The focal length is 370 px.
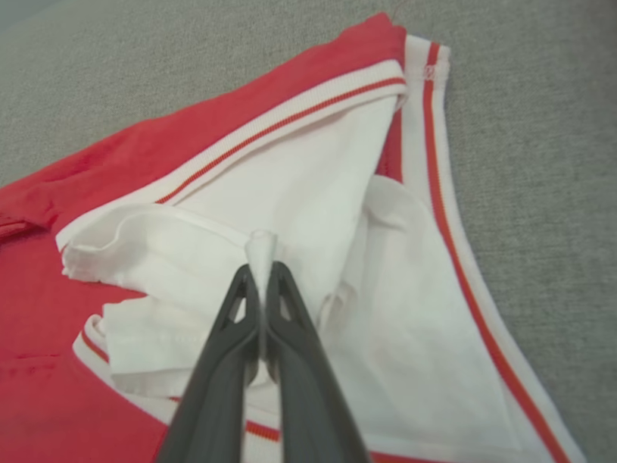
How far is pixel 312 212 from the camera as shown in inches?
4.81

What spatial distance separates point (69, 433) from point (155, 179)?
0.11 m

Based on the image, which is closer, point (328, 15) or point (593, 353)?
point (593, 353)

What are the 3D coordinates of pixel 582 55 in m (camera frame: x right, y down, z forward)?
(0.100, -0.064, 0.153)

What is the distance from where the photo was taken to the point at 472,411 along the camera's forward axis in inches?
4.15

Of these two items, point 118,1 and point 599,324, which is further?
point 118,1

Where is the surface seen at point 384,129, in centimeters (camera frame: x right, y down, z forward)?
(2.4, -3.3, 12.9)

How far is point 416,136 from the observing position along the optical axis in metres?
0.15

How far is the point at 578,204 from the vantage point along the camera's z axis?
0.431 feet

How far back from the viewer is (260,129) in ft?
0.48

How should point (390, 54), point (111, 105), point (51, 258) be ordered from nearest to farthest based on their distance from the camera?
point (390, 54)
point (51, 258)
point (111, 105)

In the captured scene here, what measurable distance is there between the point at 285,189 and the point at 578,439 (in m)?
0.11

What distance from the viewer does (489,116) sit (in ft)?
0.49

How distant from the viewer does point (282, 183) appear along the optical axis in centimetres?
13.7

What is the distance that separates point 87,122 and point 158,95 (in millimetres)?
52

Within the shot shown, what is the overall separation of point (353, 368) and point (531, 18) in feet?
0.51

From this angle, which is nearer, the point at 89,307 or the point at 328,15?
the point at 89,307

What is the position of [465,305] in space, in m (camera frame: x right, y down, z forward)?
(0.045, 0.022, 0.116)

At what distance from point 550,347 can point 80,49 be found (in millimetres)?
321

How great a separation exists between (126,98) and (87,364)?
6.06 inches

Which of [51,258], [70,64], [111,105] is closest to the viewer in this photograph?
[51,258]

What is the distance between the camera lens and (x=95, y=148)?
0.573ft

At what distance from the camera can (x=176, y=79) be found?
20.5cm
